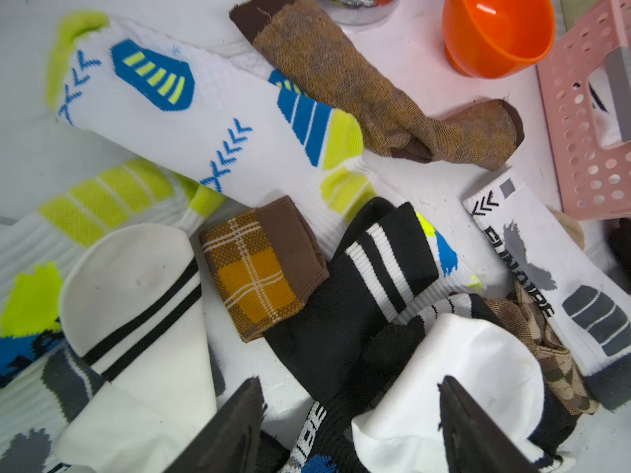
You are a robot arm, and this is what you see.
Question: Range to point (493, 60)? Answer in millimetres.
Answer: Estimated at 221 millimeters.

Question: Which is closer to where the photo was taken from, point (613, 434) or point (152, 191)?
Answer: Closer: point (152, 191)

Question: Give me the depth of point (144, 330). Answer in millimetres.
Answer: Estimated at 157 millimeters.

